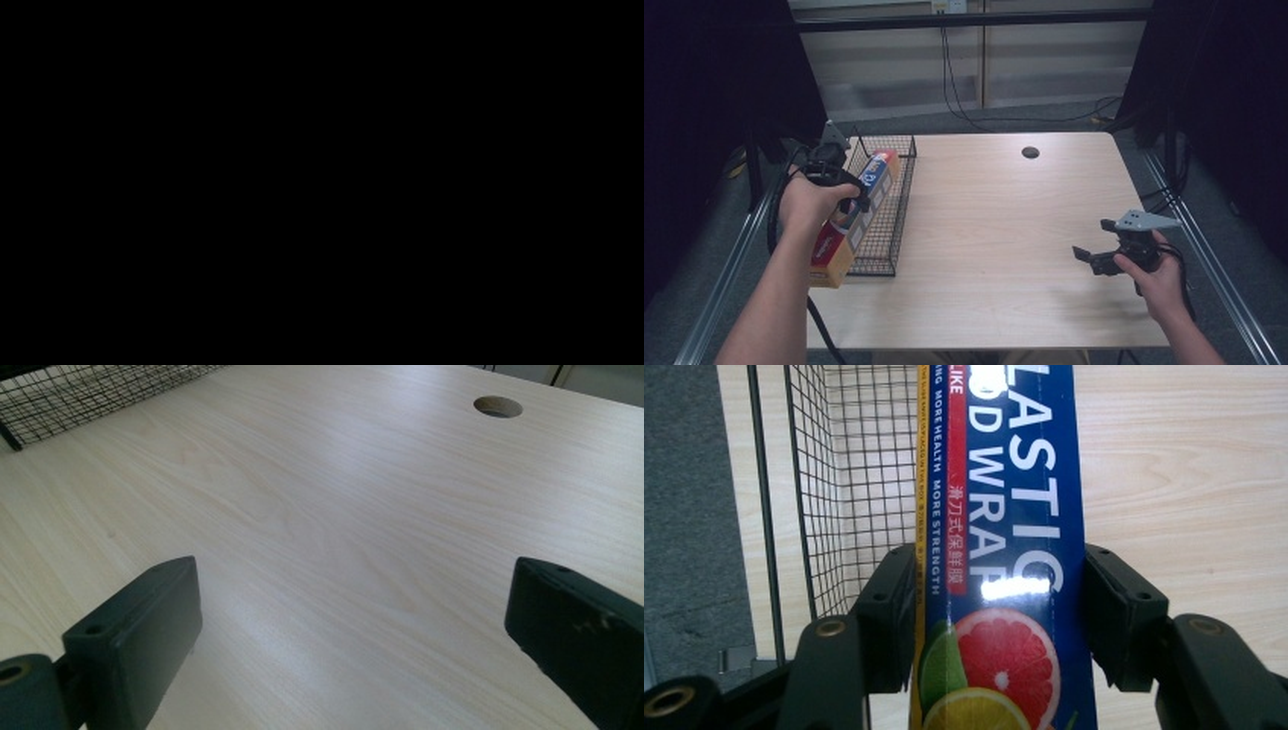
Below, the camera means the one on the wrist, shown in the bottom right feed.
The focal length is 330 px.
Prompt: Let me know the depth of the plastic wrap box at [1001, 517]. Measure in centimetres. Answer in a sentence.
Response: Seen from the camera, the plastic wrap box at [1001, 517] lies at a depth of 8.6 centimetres.

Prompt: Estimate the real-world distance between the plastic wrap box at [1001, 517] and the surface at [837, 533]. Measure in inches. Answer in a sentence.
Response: The Euclidean distance from the plastic wrap box at [1001, 517] to the surface at [837, 533] measures 8.4 inches.

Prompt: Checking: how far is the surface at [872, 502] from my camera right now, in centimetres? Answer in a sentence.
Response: The camera sees the surface at [872, 502] at a depth of 26.9 centimetres.

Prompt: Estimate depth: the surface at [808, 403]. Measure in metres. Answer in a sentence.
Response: In camera coordinates, the surface at [808, 403] has a depth of 0.254 metres.

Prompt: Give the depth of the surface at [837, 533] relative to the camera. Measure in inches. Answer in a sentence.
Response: In this image, the depth of the surface at [837, 533] is roughly 10.5 inches.

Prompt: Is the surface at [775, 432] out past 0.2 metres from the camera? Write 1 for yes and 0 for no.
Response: 1

